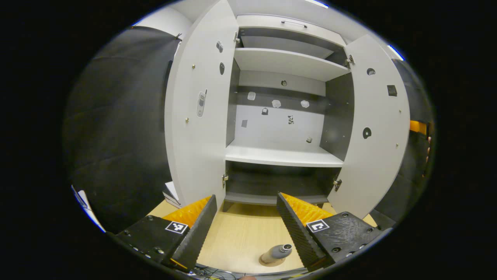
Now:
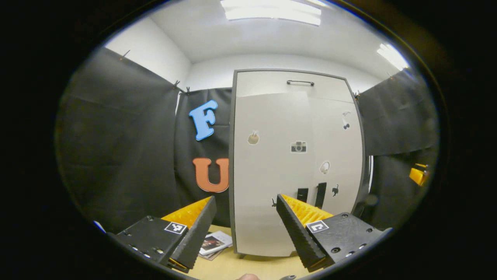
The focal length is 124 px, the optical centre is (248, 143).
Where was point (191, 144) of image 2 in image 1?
hidden
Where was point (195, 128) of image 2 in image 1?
hidden
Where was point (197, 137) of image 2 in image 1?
hidden
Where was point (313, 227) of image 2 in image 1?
on the gripper
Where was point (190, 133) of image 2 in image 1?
hidden
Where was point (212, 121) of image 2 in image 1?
hidden
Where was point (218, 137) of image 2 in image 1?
hidden
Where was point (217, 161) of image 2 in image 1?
hidden
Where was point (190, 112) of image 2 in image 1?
hidden
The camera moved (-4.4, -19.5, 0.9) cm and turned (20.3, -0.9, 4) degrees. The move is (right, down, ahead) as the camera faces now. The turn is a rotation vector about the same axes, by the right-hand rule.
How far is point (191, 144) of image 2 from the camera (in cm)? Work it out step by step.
Same point in image 1: hidden, so can't triangulate
Estimated depth: about 91.6 cm
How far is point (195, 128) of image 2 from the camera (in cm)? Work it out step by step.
Same point in image 1: hidden, so can't triangulate
Estimated depth: about 94.5 cm
